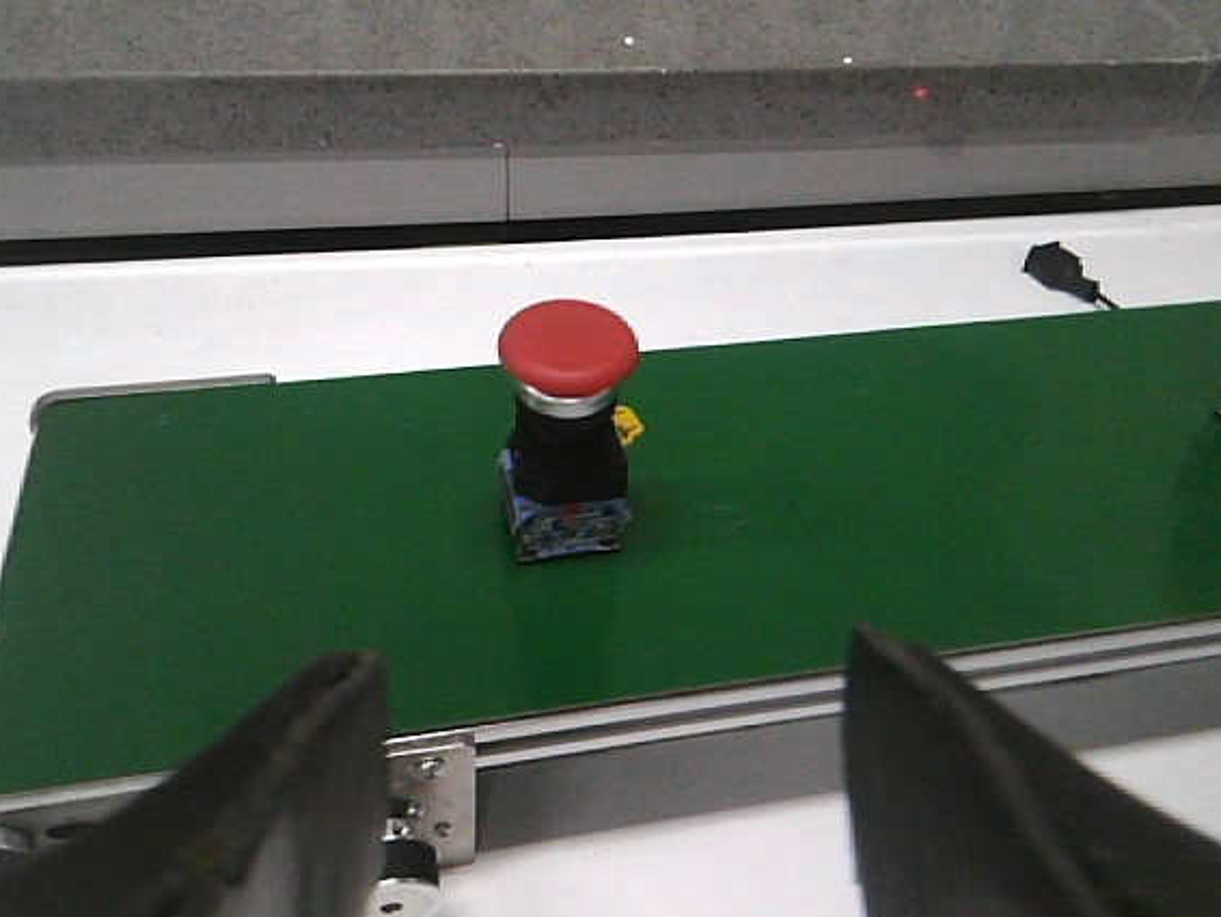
The distance between the camera and the green conveyor belt comes out to 361 mm.
Edge to edge, the red-capped button spans 36 mm.
The z-distance from the camera to the red-capped button is 277 mm.
